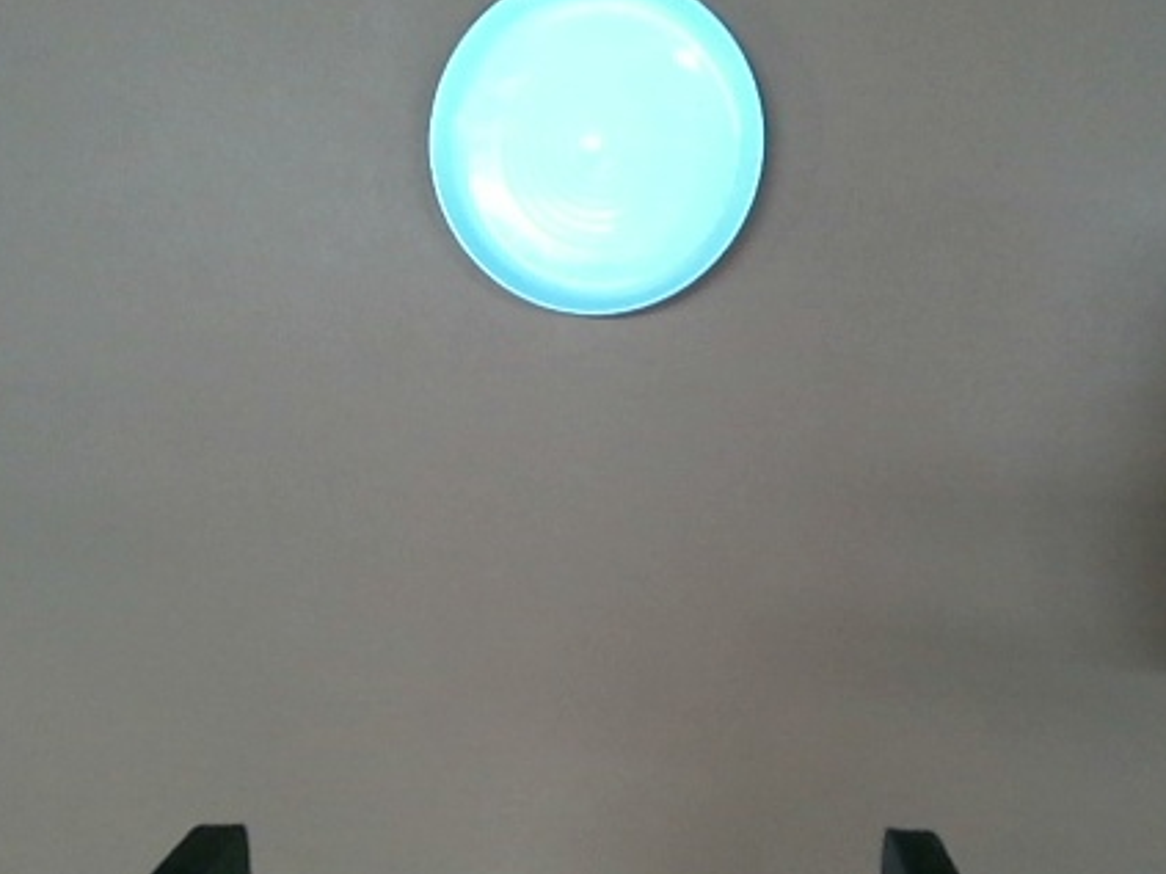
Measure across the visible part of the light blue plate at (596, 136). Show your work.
Real size ≈ 18.3 cm
Edges: (431, 140), (762, 140)
Size in pixels = 762 - 431 = 331 px
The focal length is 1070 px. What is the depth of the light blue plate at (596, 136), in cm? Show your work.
Distance = focal length * real size / size in pixels = 1070 * 18.3 / 331 = 59.2 cm
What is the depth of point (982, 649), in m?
0.625
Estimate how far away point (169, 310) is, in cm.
63.7
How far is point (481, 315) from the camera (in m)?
0.621
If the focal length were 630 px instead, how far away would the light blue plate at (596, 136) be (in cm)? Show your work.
Distance = focal length * real size / size in pixels = 630 * 18.3 / 331 = 34.8 cm
